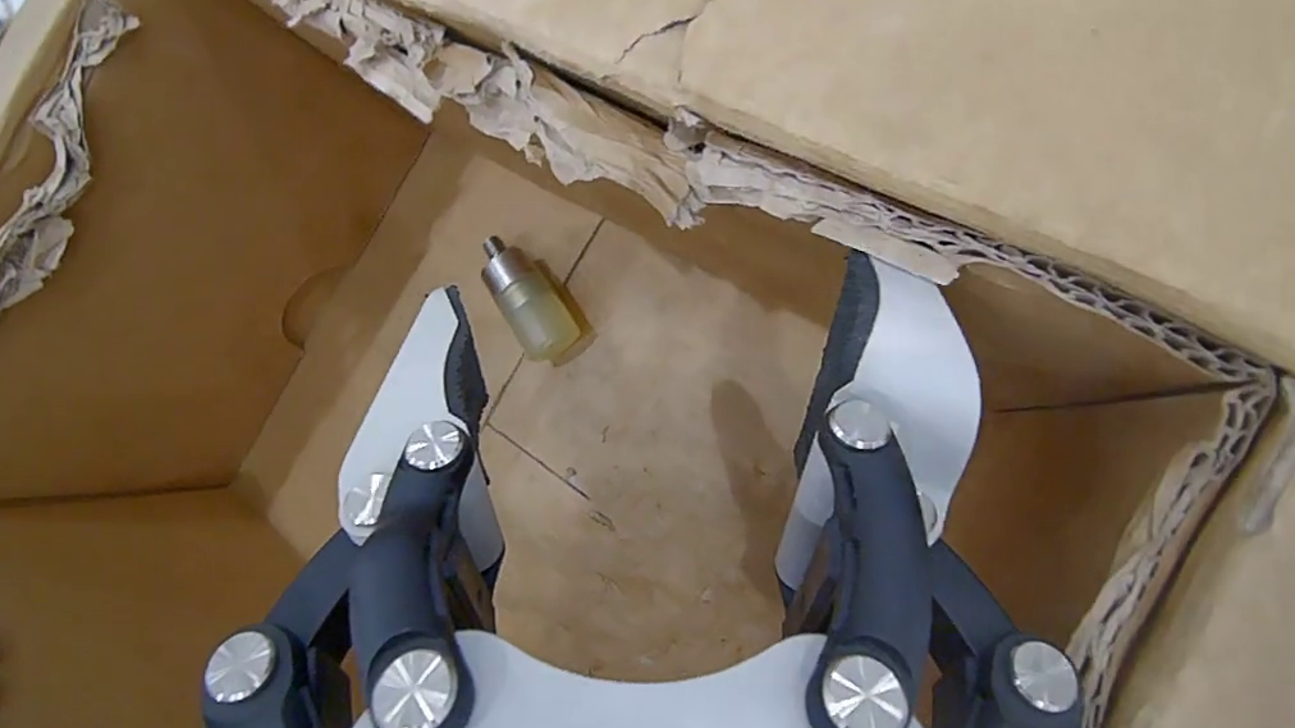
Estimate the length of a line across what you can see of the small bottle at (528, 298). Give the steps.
True size ~ 6.3 cm
Endpoints: (492, 237), (562, 355)
Size in pixels = sqrt((562 - 492)**2 + (355 - 237)**2) = 137 px
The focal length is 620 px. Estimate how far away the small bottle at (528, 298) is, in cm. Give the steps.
Distance from the camera = focal length * true size / size in pixels = 620 * 6.3 / 137 = 28.5 cm
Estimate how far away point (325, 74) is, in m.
0.267
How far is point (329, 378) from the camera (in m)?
0.316
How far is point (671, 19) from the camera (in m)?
0.115
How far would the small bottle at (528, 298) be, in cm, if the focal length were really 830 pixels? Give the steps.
Distance from the camera = focal length * true size / size in pixels = 830 * 6.3 / 137 = 38.2 cm
